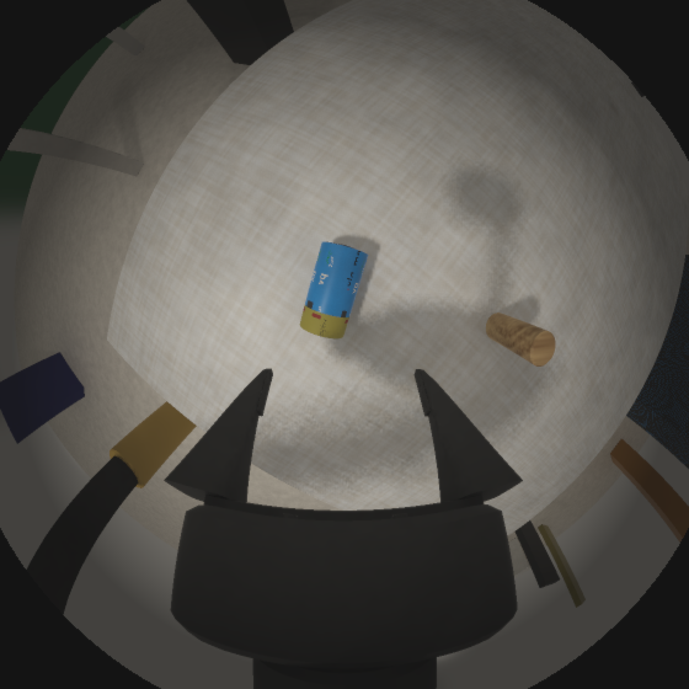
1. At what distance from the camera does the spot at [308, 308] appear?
6.3 in.
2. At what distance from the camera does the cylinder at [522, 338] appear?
5.2 in.
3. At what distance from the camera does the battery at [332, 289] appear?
5.9 in.
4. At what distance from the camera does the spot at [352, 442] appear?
8.8 in.
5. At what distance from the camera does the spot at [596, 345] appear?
7.1 in.
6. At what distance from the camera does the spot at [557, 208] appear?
5.7 in.
